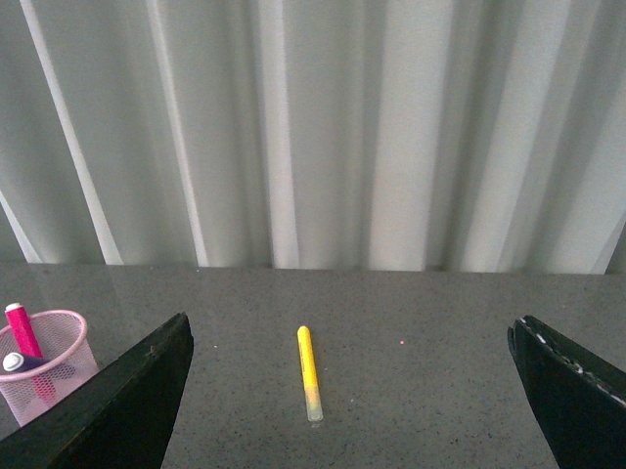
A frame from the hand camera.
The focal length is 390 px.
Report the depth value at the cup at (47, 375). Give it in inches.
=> The camera sees the cup at (47, 375) at a depth of 13.9in.
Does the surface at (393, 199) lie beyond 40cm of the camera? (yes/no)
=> yes
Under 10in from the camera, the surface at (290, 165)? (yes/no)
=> no
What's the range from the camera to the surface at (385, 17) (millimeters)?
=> The surface at (385, 17) is at a depth of 477mm.
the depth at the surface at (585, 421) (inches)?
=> The z-distance from the camera to the surface at (585, 421) is 3.0in.
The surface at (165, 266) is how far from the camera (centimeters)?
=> The depth of the surface at (165, 266) is 66.7cm.
